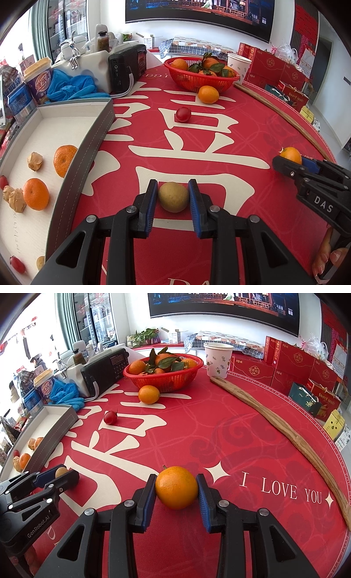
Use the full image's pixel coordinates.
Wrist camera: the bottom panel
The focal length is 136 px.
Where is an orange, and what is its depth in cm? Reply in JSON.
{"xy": [177, 487], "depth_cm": 9.3}
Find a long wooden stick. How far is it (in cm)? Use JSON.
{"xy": [285, 429], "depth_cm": 16.0}
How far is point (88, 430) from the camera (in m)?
0.200
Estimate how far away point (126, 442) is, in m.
0.175
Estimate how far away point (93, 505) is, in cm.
11.9
